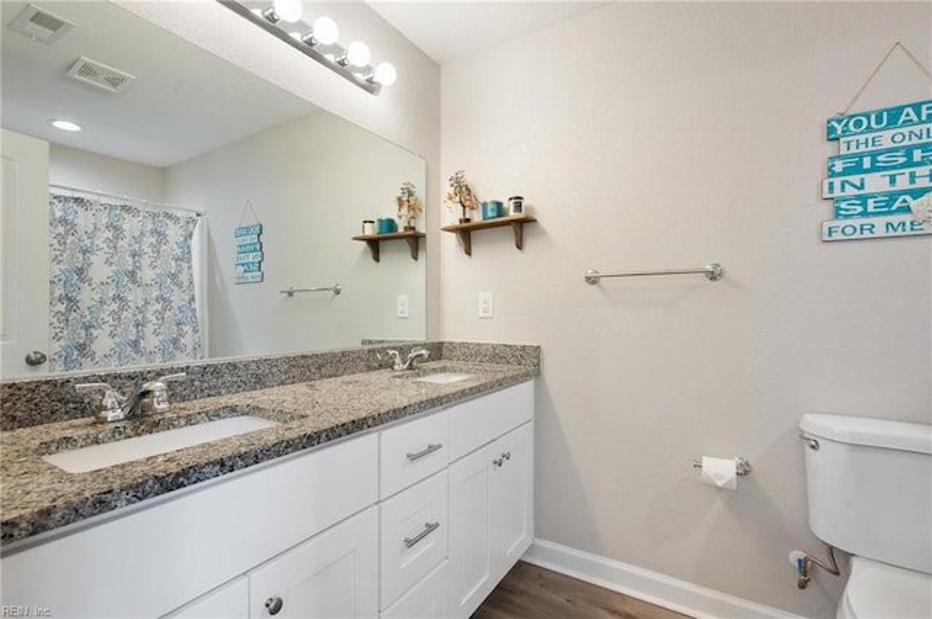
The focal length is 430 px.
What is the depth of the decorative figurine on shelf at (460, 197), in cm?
201.8
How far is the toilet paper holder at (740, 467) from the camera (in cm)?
148.0
